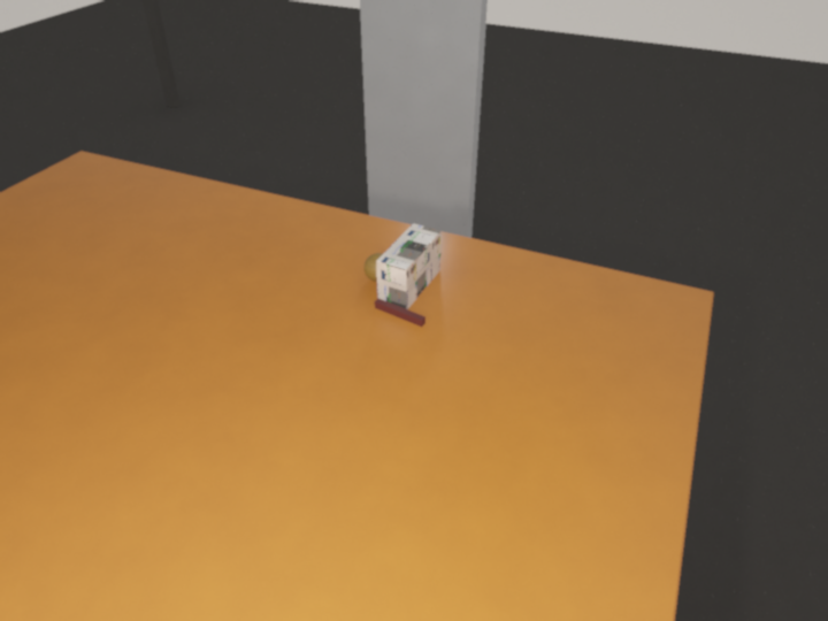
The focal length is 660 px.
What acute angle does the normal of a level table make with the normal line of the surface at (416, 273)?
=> 90 degrees.
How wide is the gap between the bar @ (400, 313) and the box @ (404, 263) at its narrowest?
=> 5 millimeters.
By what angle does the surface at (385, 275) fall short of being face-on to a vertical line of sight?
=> 90 degrees.
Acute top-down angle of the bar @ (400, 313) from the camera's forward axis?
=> 58 degrees.
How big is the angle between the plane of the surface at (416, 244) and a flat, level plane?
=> 0 degrees.
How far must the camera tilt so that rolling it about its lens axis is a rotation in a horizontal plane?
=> 52 degrees.
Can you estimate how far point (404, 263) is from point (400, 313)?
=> 64 millimeters.
